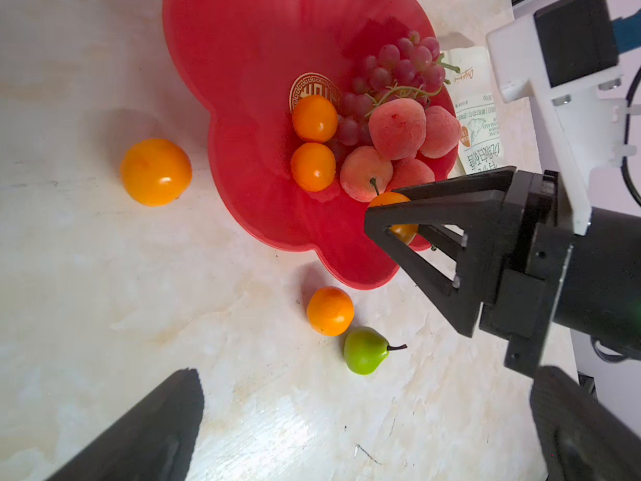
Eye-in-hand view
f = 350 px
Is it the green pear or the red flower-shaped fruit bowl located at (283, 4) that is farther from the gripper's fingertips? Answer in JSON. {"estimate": "red flower-shaped fruit bowl"}
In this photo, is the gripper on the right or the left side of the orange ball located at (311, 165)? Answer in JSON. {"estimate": "right"}
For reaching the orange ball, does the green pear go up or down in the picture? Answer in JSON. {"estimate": "up"}
